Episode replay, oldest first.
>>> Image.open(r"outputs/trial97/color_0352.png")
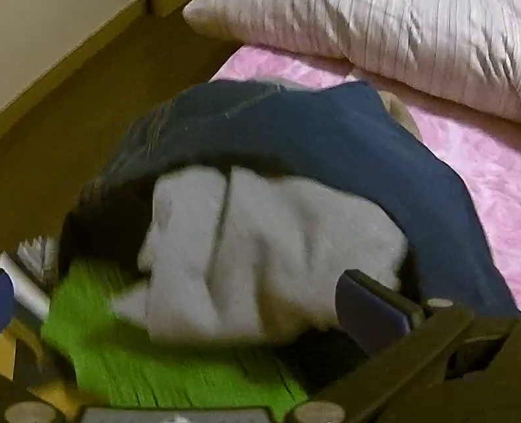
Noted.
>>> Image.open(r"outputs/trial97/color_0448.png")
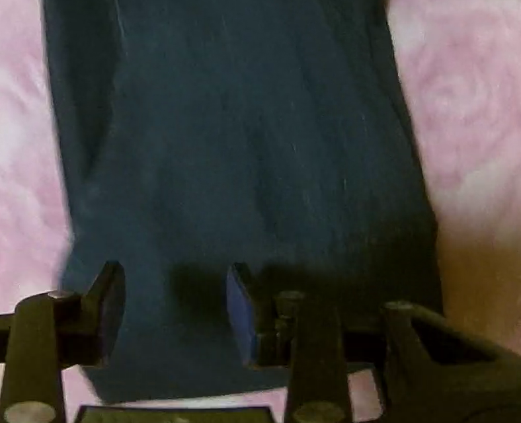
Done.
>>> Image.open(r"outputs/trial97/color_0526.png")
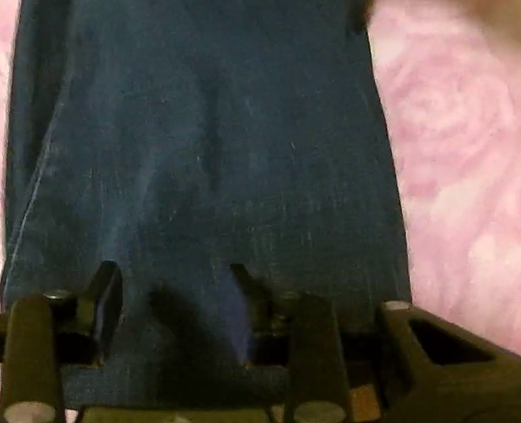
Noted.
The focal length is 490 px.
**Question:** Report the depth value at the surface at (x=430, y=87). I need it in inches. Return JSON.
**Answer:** {"estimate_in": 10.0}

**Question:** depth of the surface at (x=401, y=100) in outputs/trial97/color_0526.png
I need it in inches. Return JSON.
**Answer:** {"estimate_in": 9.9}

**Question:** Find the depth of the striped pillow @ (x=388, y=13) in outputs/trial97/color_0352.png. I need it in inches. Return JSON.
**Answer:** {"estimate_in": 26.9}

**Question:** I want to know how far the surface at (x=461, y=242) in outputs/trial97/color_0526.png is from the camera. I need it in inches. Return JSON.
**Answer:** {"estimate_in": 8.8}

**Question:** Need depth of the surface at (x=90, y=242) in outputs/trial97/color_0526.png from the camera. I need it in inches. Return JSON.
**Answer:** {"estimate_in": 8.2}

